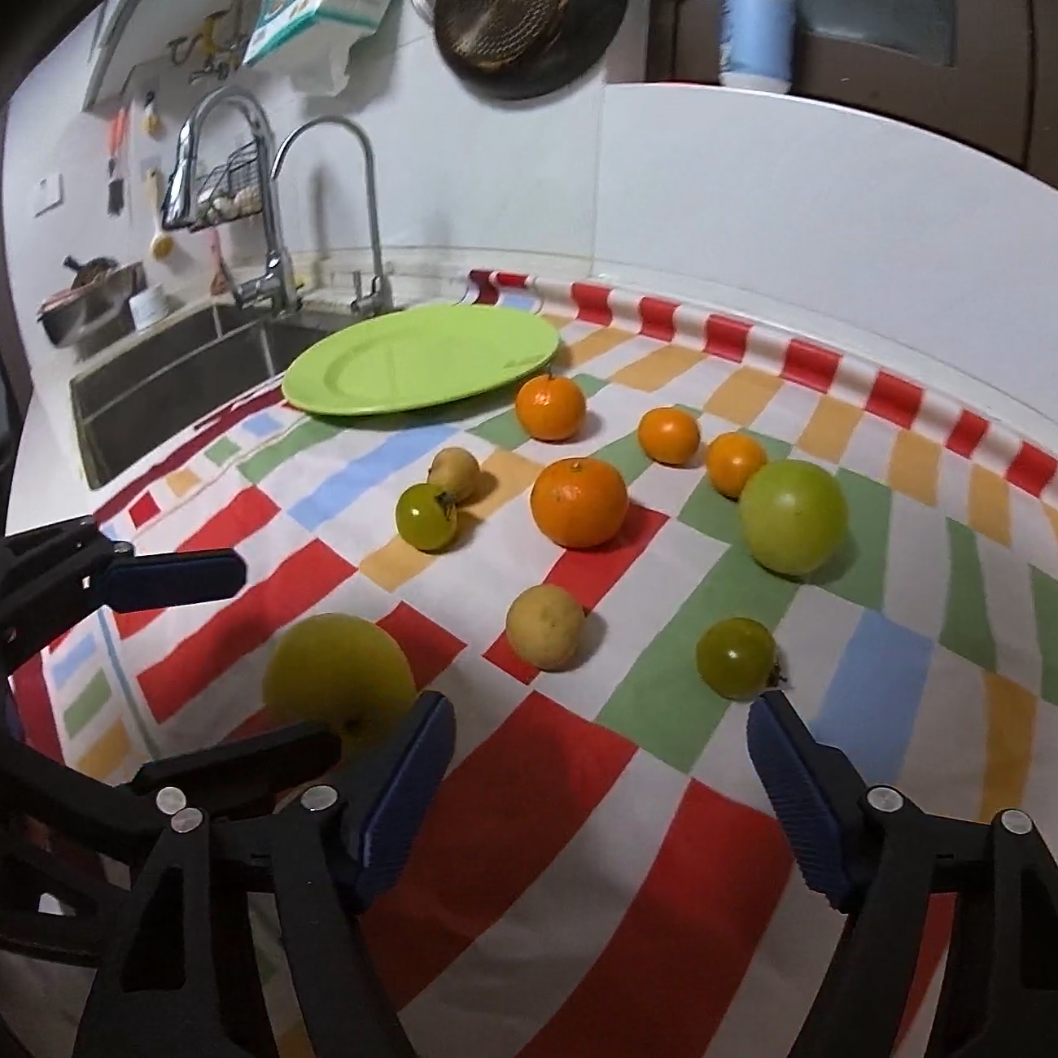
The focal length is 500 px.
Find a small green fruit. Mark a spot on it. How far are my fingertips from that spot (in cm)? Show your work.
Where the fingertips would meet: pixel (605, 698), depth ~ 12.9 cm
Small green fruit: pixel (735, 657), depth ~ 16.0 cm
Forward = object depth - fingertip depth = 16.0 - 12.9 = 3.1 cm
Right of the fingertips ~ 4.3 cm
Down from the fingertips ~ -0.4 cm
Total distance = sqrt(forward**2 + right**2 + down**2) = sqrt(3.1**2 + 4.3**2 + (-0.4)**2) = 5.3 cm
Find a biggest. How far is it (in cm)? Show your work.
Position in the image: (579, 501)
Edge pixels: (529, 503), (629, 503)
Size in pixels = 629 - 529 = 100 px
Actual size ~ 4.3 cm
Distance from the camera = focal length * actual size / size in pixels = 500 * 4.3 / 100 = 21.5 cm
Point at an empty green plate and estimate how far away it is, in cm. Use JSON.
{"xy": [424, 358], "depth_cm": 36.2}
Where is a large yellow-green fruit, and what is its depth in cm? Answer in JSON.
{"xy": [338, 675], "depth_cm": 12.2}
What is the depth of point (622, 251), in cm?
40.5
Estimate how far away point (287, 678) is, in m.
0.118
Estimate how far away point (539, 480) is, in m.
0.214
